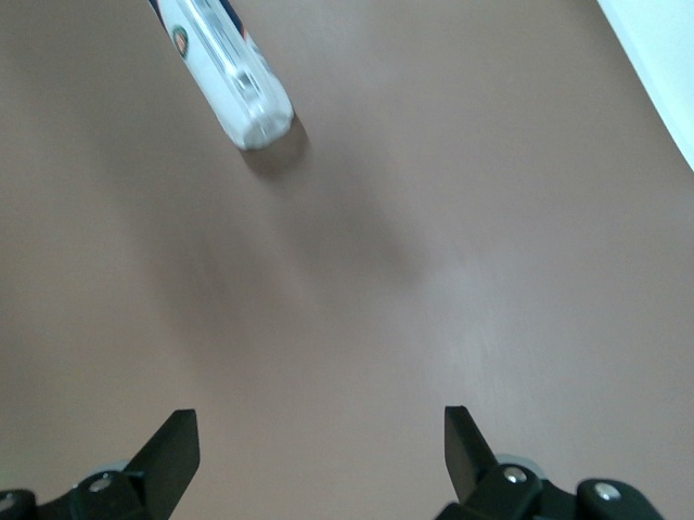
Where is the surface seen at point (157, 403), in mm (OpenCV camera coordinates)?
(-225, 166, 489)

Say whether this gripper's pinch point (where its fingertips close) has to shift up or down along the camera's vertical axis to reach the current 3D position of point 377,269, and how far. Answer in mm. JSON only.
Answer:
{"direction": "up", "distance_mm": 52}

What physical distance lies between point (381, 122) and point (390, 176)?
0.194 ft

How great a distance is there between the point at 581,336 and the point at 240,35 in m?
0.46

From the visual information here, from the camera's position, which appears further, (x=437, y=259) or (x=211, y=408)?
(x=211, y=408)

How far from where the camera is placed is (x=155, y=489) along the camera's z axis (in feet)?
0.38

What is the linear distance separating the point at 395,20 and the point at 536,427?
0.45 m

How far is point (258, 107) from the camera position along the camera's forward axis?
0.41 meters

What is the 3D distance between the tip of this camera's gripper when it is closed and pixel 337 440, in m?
0.32

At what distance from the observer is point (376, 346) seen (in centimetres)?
44.9

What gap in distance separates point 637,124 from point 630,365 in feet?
0.79

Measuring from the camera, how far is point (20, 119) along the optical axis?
0.53 metres

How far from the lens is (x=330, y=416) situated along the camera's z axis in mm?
456

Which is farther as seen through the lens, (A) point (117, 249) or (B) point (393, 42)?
(A) point (117, 249)

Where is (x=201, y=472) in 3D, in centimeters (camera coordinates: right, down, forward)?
(-17.1, 24.3, 47.9)

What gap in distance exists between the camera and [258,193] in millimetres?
474

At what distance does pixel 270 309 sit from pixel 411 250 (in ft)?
0.55

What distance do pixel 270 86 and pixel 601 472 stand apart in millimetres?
506

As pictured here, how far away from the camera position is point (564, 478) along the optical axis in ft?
1.37

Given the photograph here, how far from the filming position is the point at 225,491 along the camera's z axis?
18.64 inches

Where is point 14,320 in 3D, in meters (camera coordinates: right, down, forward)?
(-0.420, 0.073, 0.522)

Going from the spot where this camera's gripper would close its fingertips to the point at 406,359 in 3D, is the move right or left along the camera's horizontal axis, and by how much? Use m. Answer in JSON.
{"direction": "right", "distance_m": 0.071}

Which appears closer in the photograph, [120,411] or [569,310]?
[569,310]

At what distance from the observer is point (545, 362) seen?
1.384 ft

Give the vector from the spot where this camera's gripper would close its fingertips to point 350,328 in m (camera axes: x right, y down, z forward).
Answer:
(0.012, 0.013, 0.290)
